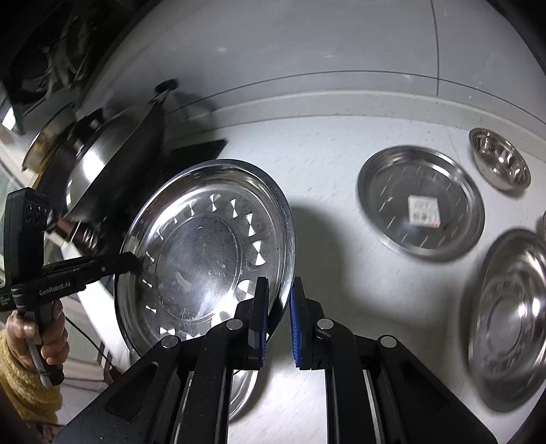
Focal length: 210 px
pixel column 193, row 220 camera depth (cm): 19
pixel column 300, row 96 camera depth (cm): 34
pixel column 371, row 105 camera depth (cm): 30
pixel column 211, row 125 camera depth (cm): 47
